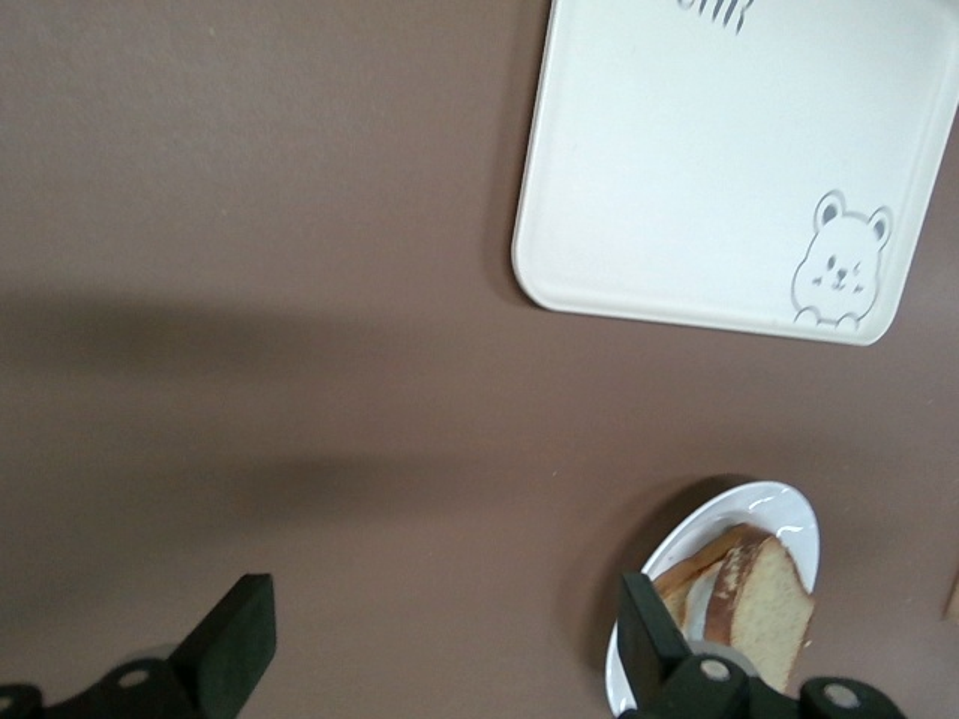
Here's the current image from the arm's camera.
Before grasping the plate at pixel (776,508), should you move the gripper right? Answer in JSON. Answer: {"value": true}
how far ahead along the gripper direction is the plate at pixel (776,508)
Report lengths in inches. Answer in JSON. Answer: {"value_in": 10.9}
